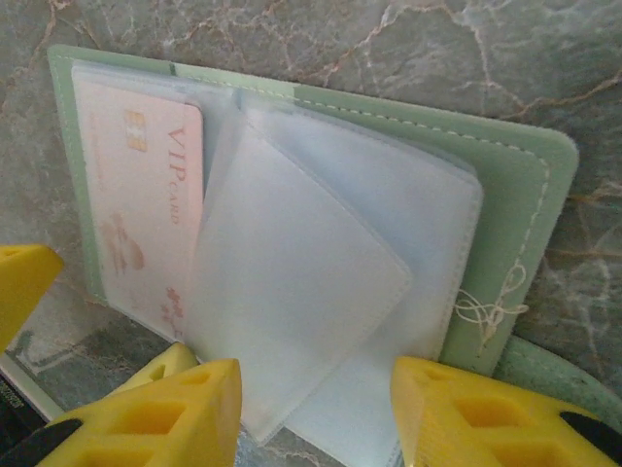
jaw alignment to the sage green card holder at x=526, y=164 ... Right 0.038 m / up 0.053 m.
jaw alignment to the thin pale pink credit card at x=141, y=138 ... Left 0.053 m / up 0.047 m.
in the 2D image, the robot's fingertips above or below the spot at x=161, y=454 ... Above.
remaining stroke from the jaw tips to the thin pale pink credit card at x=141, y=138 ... 0.047 m.
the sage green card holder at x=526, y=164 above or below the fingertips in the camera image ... Above.
